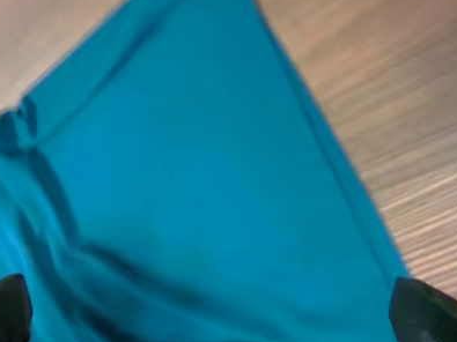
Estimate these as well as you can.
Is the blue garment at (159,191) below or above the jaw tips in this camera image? The blue garment at (159,191) appears above the jaw tips in the camera image.
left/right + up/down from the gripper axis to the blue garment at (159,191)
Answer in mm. Shift 75 mm left and 159 mm down.
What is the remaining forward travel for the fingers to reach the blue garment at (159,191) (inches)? Looks like 12.9 in.
